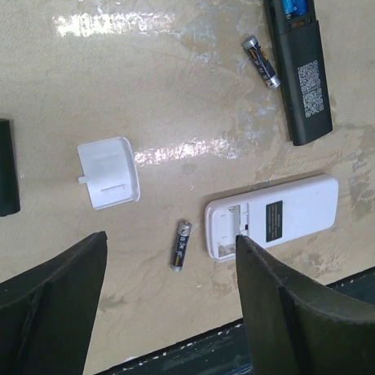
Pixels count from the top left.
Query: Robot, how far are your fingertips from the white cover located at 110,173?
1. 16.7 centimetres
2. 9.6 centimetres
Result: 2
